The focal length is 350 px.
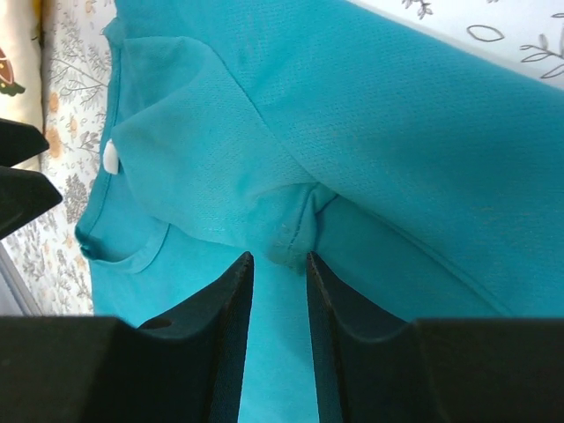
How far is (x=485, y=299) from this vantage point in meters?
0.120

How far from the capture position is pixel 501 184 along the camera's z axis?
0.108 meters

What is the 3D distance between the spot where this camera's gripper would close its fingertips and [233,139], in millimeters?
59

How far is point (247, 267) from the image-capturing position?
12.4 cm

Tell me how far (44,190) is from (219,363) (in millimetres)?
91

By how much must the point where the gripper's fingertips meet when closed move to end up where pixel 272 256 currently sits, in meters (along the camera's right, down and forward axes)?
(-0.003, 0.001, 0.022)

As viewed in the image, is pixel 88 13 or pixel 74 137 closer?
pixel 88 13

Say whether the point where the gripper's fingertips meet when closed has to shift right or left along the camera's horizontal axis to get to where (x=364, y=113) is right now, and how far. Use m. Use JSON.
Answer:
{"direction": "right", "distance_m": 0.032}

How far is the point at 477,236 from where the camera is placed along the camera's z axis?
11.8cm

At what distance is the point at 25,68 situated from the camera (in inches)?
11.79

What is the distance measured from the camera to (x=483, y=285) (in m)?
0.120

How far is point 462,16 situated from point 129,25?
18.3 cm

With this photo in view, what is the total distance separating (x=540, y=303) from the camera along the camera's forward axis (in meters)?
0.111

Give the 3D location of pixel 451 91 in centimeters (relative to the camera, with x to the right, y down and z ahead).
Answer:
(5.5, -4.1, 11.2)

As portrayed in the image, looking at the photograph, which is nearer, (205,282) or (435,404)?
(435,404)

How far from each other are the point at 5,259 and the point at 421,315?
58.5 centimetres

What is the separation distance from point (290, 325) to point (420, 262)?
0.078 metres

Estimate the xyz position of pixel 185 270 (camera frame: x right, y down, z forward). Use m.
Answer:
(-0.064, 0.037, 0.229)

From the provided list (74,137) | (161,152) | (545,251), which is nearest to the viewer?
(545,251)

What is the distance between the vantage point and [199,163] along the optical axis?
0.182 meters

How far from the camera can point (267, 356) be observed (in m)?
0.194

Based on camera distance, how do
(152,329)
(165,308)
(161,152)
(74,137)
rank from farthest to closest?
(74,137) > (165,308) > (161,152) > (152,329)

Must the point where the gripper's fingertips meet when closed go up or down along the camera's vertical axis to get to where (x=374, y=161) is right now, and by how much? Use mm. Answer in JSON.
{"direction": "up", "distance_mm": 39}

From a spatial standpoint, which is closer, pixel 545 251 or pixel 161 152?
pixel 545 251

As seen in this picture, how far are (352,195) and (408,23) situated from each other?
0.066 m

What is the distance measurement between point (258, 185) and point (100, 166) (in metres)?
0.175

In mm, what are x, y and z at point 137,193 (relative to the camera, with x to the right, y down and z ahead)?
(-95, -15, 228)
